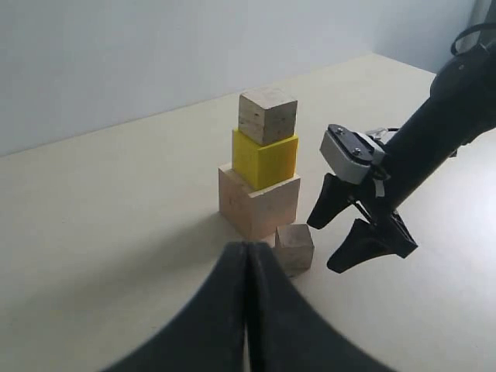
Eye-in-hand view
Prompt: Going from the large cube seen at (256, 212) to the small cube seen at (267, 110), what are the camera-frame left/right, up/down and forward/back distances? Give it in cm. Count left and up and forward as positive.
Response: -1.1, 12.0, -6.0

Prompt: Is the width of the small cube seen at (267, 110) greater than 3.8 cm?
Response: yes

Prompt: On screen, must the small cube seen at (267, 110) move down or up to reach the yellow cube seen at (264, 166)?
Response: down

